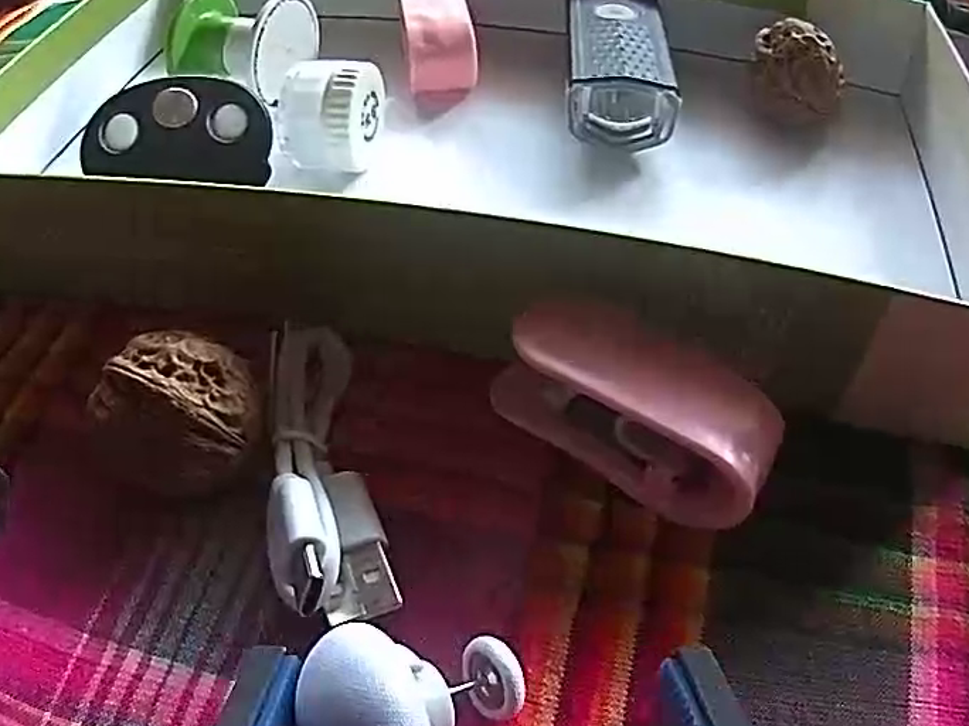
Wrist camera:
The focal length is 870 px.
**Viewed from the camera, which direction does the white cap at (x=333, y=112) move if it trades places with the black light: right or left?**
right

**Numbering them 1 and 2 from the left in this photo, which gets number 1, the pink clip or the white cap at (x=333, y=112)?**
the white cap

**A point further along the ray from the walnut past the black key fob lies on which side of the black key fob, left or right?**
left

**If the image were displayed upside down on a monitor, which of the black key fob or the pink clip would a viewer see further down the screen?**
the black key fob

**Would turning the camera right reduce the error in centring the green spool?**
no

